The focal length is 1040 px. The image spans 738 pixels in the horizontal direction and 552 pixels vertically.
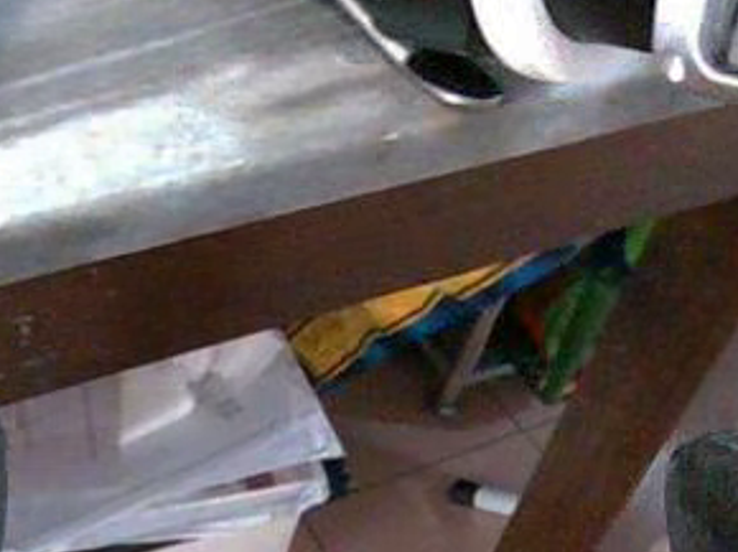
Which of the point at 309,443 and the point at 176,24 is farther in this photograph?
the point at 309,443

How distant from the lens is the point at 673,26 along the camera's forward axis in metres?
0.180

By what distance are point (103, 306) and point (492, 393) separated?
3.156 ft

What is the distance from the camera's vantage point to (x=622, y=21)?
198 mm

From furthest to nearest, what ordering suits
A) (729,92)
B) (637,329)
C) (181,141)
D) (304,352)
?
(304,352)
(637,329)
(181,141)
(729,92)

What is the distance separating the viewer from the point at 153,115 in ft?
0.716

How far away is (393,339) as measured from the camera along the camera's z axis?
92.1 cm

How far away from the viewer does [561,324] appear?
1042 millimetres

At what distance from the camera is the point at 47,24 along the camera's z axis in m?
0.237

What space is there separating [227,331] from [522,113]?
0.088m

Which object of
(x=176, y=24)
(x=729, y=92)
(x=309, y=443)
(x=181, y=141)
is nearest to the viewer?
(x=729, y=92)

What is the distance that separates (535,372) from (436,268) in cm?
83.8

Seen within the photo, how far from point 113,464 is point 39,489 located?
2.10 inches

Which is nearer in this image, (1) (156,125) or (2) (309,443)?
(1) (156,125)

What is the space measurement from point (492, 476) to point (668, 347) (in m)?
0.599

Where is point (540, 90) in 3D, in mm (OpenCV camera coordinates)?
(38, -41, 243)

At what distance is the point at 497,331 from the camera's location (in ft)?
3.633

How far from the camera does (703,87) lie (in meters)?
0.187

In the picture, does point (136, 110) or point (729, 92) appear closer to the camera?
point (729, 92)

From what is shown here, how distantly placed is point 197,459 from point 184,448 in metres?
0.012

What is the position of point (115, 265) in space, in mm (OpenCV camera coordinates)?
(-52, -2, 211)

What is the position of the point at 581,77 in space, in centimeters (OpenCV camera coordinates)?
(4.7, -4.4, 24.2)

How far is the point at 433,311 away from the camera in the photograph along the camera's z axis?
0.869 meters
